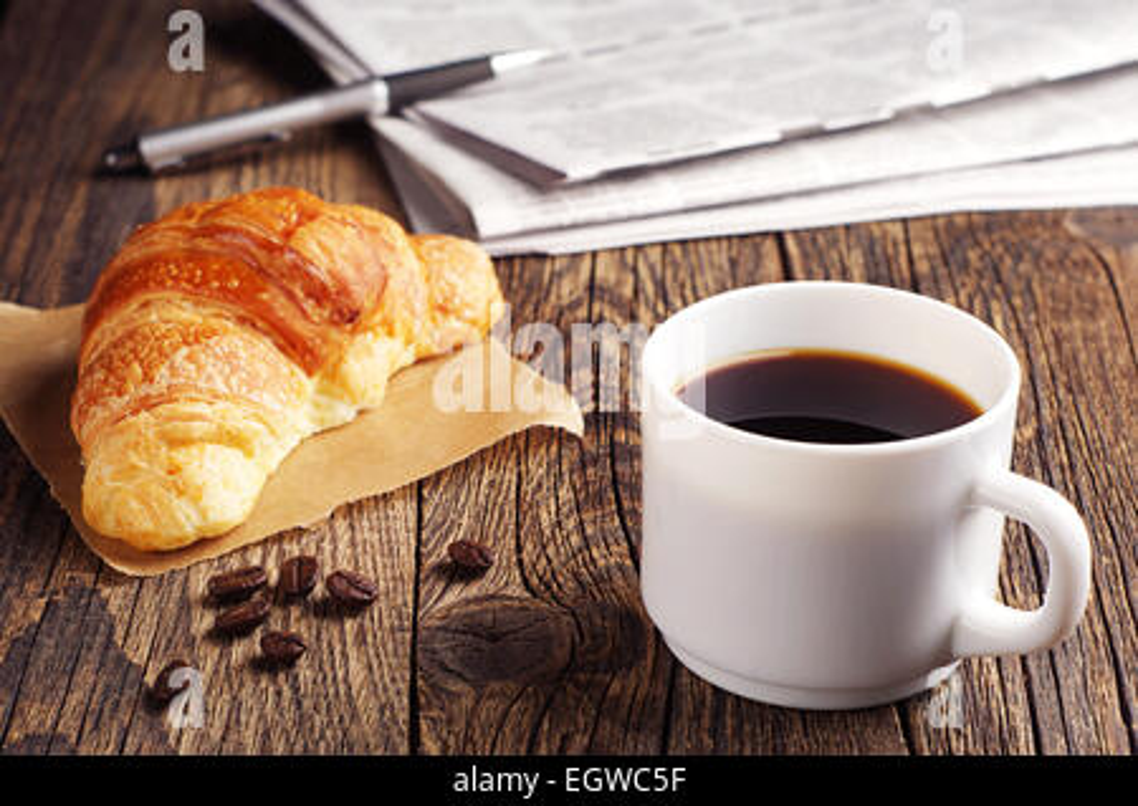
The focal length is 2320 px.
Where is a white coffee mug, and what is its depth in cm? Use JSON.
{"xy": [843, 511], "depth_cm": 45.9}
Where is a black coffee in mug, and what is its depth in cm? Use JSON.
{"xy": [828, 397], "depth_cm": 50.4}
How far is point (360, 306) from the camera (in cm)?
60.7
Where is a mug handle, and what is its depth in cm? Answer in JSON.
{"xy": [1060, 574], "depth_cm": 46.2}
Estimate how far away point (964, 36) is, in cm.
78.1
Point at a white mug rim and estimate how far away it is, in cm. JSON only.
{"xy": [830, 448], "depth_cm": 45.2}
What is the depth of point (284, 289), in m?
0.597
